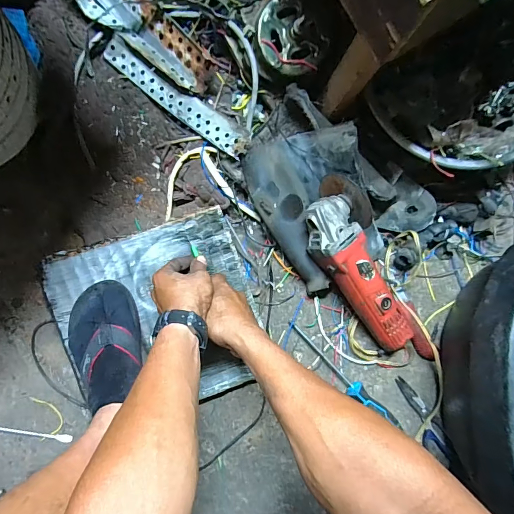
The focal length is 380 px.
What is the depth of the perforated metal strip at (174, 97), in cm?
58.6
